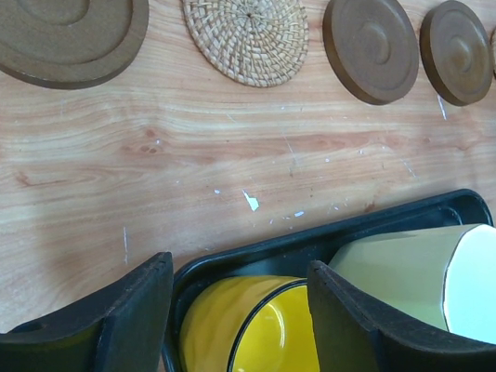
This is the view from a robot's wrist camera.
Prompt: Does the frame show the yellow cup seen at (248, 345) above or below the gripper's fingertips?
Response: The yellow cup seen at (248, 345) appears below the gripper's fingertips in the frame.

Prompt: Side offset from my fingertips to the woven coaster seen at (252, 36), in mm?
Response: Probably 5 mm to the right.

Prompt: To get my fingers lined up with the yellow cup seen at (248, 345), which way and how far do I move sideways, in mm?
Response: For the yellow cup seen at (248, 345): 6 mm to the right.

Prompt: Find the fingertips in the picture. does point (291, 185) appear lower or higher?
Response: Point (291, 185) is higher in the picture.

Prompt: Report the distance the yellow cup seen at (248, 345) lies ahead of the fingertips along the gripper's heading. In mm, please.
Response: Roughly 10 mm ahead of the tips.

